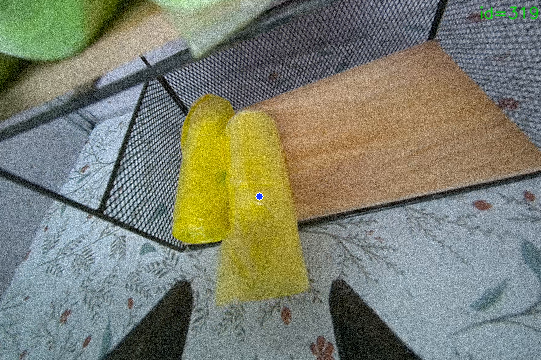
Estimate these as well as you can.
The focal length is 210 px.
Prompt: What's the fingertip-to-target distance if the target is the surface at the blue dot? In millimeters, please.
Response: 56 mm

